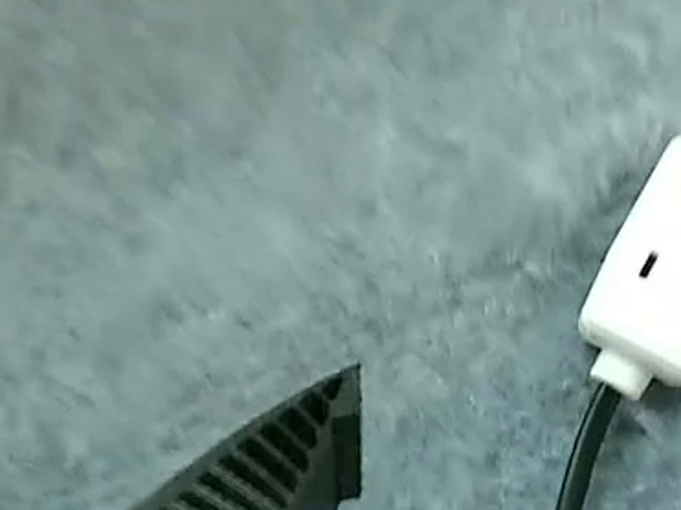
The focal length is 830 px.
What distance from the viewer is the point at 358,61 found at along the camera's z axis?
0.750 feet

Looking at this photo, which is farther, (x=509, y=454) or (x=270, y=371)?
(x=270, y=371)

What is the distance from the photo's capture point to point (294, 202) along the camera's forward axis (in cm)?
22.0

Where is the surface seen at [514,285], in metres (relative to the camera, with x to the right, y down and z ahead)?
(0.042, 0.007, 0.197)

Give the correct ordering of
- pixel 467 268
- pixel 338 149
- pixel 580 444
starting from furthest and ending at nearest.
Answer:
1. pixel 338 149
2. pixel 467 268
3. pixel 580 444

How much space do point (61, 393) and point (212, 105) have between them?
87 millimetres

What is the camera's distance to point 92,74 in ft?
0.825

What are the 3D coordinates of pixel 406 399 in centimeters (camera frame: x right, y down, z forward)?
(1.6, 3.4, 19.5)

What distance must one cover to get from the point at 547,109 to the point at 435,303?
0.189 ft

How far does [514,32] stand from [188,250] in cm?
10.4

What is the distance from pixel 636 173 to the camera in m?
0.197

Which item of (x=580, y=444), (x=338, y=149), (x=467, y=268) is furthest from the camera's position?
(x=338, y=149)

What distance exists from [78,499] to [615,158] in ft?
0.516

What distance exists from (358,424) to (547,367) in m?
0.083

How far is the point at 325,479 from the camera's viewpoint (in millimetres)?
112

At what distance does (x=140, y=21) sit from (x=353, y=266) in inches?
4.15

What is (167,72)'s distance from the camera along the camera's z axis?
0.245m

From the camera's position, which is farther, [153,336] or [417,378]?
[153,336]

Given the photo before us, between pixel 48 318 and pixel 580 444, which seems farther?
pixel 48 318

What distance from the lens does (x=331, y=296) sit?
0.208 m

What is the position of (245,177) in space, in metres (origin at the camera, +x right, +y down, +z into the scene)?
(-0.026, -0.021, 0.226)

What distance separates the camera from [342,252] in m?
0.211

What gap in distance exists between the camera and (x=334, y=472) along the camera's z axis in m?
0.118
